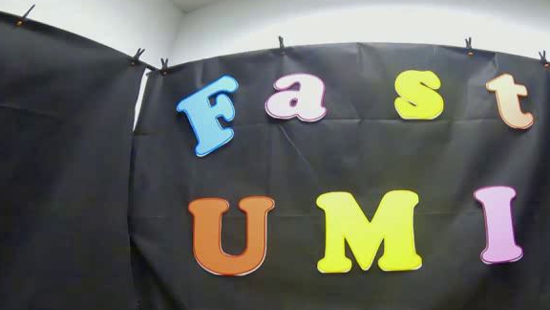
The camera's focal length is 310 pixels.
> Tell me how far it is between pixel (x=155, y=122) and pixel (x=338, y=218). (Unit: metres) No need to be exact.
0.84 m.
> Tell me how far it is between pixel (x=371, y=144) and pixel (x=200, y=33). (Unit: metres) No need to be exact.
1.23 m.
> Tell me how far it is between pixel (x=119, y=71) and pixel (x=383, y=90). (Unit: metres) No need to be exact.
1.03 m.
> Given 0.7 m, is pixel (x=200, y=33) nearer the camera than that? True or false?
False.
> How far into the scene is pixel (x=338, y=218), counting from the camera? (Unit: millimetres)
965 mm.
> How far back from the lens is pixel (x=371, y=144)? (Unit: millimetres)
1031 mm.
